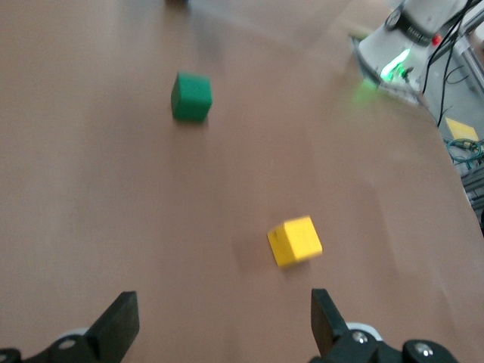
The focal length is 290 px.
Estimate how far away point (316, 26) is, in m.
0.809
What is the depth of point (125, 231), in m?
0.349
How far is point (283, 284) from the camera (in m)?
0.407
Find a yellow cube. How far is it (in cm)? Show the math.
Location: (295, 242)
Endpoints: (272, 248), (316, 232)
Size in the image = √((316 − 272)² + (248 − 232)²) = 47 px
True size ≈ 6.5 cm
Depth = focal length × true size / size in the image = 290 × 6.5 / 47 = 40.1 cm
